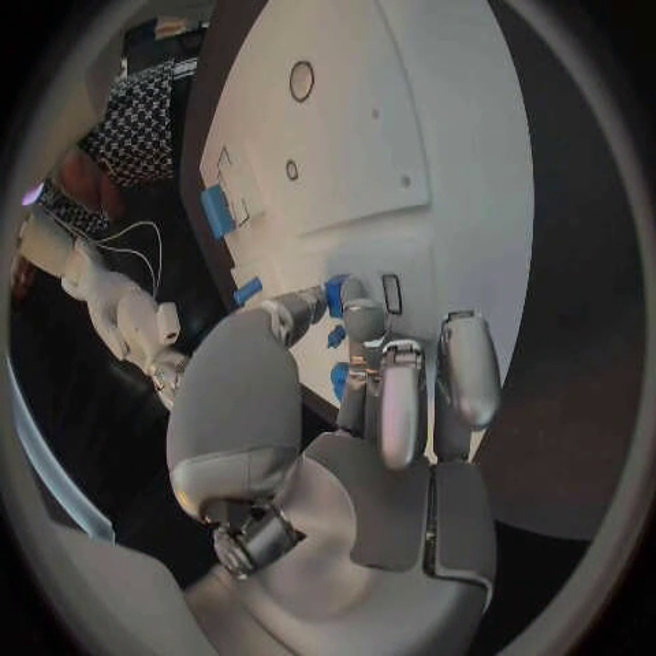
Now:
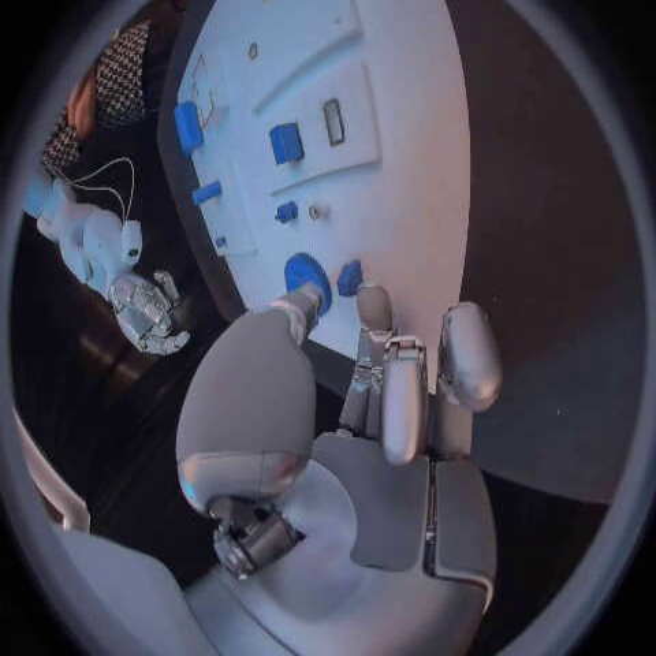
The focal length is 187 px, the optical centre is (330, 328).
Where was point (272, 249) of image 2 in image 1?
[317, 349]
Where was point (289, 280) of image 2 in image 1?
[336, 386]
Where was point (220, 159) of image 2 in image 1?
[257, 256]
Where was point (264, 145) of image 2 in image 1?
[311, 272]
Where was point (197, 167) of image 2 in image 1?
[229, 246]
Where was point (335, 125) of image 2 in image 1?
[393, 295]
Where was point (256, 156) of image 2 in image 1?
[301, 277]
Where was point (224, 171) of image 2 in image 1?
[263, 270]
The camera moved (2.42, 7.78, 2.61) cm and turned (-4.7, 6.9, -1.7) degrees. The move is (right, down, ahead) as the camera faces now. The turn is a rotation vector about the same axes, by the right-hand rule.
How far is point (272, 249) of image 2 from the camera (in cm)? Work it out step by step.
Same point in image 1: (317, 349)
Lens distortion: too large to triangulate
Depth by eye ~ 21.3 cm
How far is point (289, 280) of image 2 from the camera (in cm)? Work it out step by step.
Same point in image 1: (336, 386)
Lens distortion: too large to triangulate
Depth by eye ~ 19.6 cm
